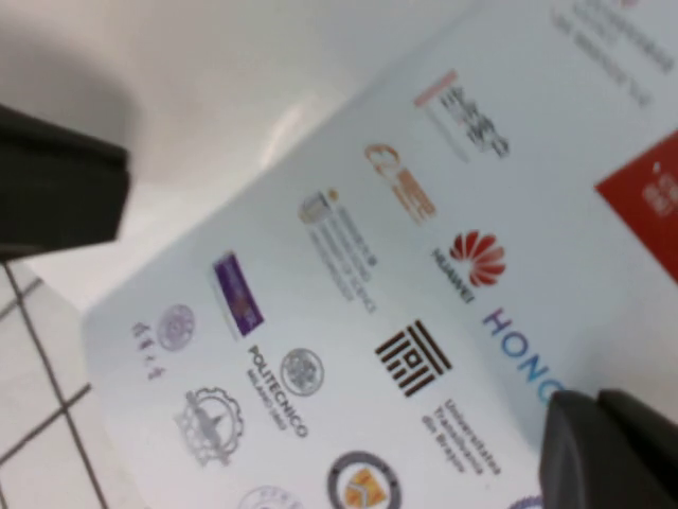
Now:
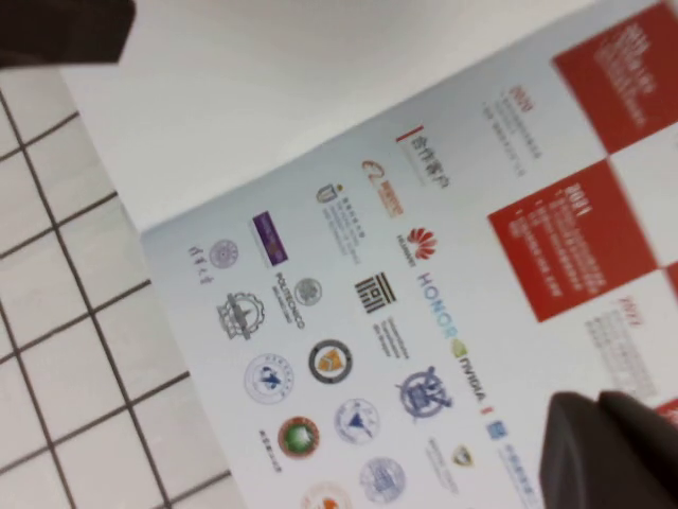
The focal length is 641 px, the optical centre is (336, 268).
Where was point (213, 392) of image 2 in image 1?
out of view
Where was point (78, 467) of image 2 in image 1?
out of view
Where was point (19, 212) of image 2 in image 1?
out of view
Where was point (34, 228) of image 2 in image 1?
out of view
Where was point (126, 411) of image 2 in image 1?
out of view
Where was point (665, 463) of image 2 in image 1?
on the gripper
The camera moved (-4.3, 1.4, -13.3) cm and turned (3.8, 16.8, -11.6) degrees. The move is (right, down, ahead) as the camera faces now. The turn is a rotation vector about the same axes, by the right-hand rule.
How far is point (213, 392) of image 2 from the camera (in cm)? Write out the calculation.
Same point in image 1: out of view, so can't triangulate
Depth: about 27.8 cm
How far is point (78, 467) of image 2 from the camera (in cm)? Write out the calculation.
Same point in image 1: out of view, so can't triangulate
Depth: about 30.1 cm
